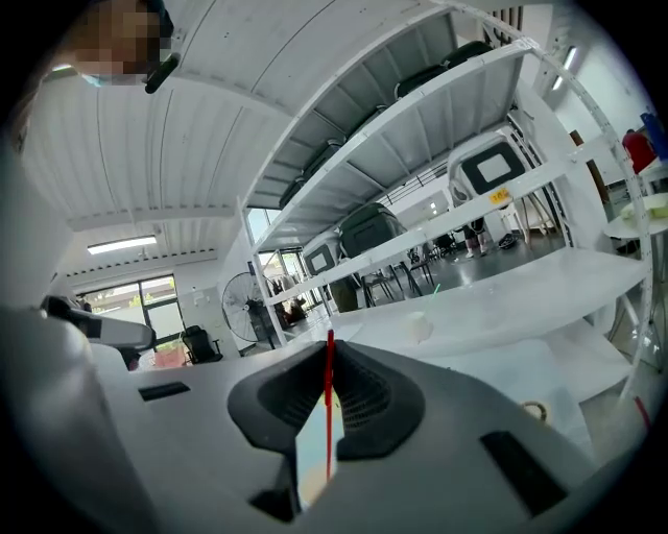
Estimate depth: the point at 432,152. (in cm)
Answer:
73.7 cm.
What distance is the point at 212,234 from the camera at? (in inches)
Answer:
120.5 in.
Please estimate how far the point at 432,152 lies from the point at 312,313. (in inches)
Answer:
185.2 in.
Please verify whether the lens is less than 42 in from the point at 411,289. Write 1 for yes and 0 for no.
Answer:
0
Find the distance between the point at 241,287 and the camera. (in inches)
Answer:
65.4 in.
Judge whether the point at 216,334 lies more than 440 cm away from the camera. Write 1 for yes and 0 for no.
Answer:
0
